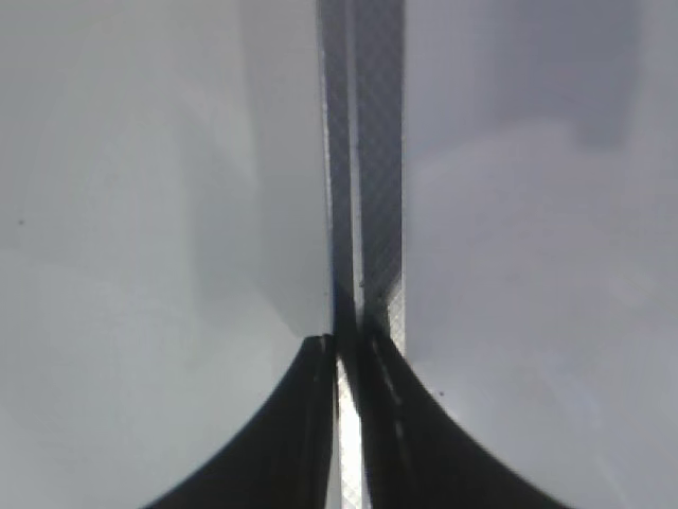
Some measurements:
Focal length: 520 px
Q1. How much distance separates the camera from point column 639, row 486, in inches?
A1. 5.8 in

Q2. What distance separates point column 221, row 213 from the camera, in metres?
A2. 0.122 m

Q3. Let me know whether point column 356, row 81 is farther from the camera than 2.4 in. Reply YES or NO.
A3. YES

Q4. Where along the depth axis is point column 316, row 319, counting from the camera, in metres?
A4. 0.128 m

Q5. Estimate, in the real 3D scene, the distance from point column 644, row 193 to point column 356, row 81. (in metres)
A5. 0.072 m

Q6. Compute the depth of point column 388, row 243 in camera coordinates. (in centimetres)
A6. 11.7 cm

